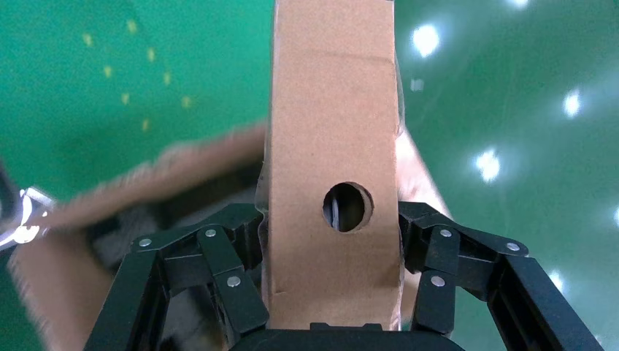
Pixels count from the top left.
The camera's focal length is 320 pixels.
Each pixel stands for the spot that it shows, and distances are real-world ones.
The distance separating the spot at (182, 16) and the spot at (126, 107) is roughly 19.5 centimetres.
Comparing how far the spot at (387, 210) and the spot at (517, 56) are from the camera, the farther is the spot at (517, 56).
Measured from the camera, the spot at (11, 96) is 47.9 centimetres away.
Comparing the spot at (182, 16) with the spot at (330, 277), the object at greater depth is the spot at (182, 16).
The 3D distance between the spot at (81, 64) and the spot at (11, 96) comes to 10.6 centimetres.
